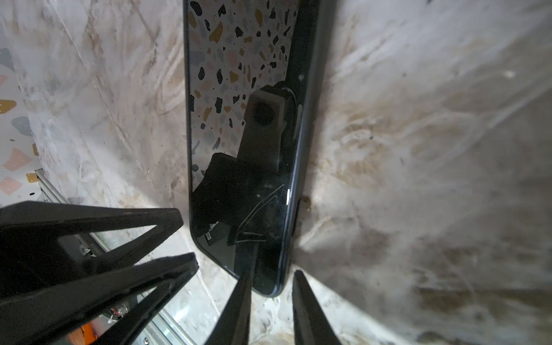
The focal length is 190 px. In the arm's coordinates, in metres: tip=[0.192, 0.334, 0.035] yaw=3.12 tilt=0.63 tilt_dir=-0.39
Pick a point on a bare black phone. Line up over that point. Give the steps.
Bare black phone: pixel (256, 51)
Going straight down, the gripper lands at: (279, 271)
Error right in the picture ≈ -0.013 m
Error up in the picture ≈ 0.098 m
Picture right, in the arm's axes = (cos(yaw), sin(yaw)) = (cos(3.12), sin(3.12)) = (-1.000, 0.022)
Picture up, in the arm's axes = (-sin(yaw), cos(yaw)) = (-0.022, -1.000)
Move = error right · picture right + error up · picture up = -0.013 · (-1.000, 0.022) + 0.098 · (-0.022, -1.000) = (0.011, -0.098) m
New position = tip + move = (0.192, 0.334) + (0.011, -0.098) = (0.203, 0.236) m
Distance to move = √(0.011² + (-0.098)²) = 0.099 m
Lined up before moving (within 0.02 m)? 0.099 ≥ 0.02, so no
